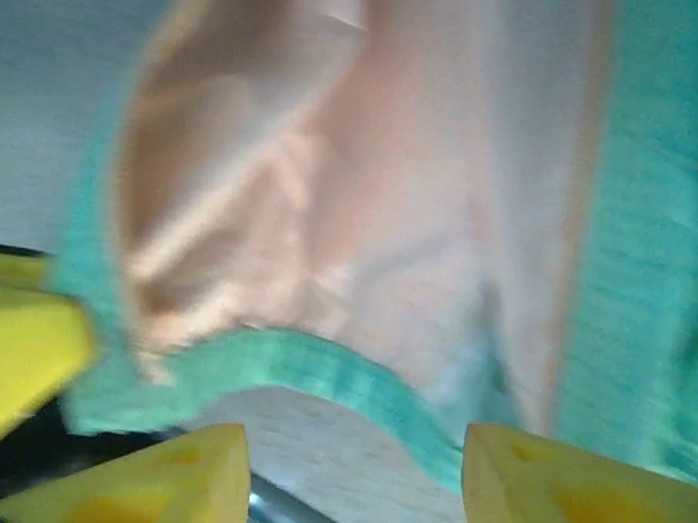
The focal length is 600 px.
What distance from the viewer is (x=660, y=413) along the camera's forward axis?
0.488ft

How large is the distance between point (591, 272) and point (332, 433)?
14.7cm

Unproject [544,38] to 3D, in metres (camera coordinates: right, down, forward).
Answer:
(0.049, -0.056, 0.147)

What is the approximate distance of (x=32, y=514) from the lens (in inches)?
2.61

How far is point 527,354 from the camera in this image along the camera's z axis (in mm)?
173

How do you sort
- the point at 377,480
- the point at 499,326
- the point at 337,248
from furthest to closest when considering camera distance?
1. the point at 377,480
2. the point at 337,248
3. the point at 499,326

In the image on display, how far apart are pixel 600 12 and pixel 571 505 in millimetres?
115

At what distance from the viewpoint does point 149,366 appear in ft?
0.51

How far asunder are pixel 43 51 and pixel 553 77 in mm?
329

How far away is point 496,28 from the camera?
0.15m

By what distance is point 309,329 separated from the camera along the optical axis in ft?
0.73

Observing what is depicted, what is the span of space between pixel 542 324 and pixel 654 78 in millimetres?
69

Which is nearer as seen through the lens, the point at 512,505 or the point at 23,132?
the point at 512,505

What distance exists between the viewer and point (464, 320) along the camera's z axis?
189mm

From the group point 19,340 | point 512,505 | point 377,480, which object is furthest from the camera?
point 377,480

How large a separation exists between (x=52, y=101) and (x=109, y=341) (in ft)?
0.92

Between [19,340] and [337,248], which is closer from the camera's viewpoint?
[19,340]

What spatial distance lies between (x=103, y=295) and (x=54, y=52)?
0.886 feet

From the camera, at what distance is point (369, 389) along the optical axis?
0.720 feet

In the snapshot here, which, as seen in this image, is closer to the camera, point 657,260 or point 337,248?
point 657,260

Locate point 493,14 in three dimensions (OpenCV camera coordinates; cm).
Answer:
(3.7, -6.4, 15.2)

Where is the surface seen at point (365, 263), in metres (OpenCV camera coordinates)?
(0.006, 0.001, 0.208)

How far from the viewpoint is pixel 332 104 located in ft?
0.64
